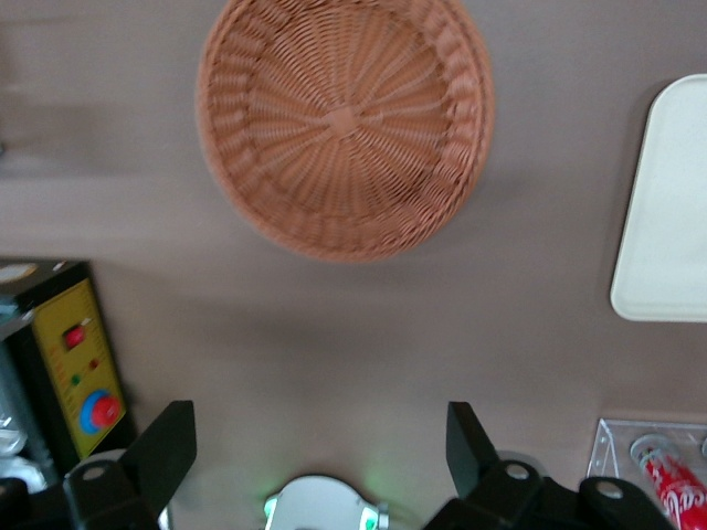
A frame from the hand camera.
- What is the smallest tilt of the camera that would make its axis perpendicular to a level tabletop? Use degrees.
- 23 deg
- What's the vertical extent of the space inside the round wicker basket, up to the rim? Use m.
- 0.045 meters
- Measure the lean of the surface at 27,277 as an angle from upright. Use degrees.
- 2 deg
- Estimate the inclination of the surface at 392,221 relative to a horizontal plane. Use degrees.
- 53 deg
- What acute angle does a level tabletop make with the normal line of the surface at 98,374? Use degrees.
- 1 deg
